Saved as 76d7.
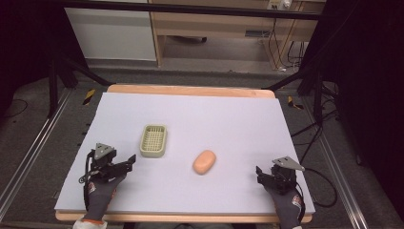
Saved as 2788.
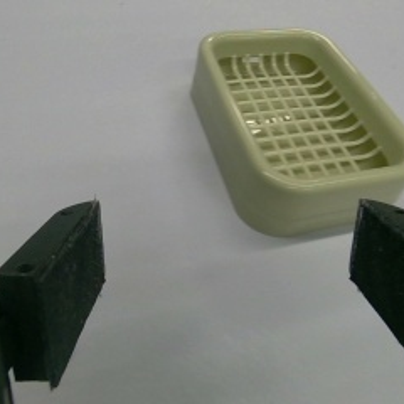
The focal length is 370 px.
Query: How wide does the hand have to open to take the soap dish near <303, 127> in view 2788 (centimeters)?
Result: 9.1 cm.
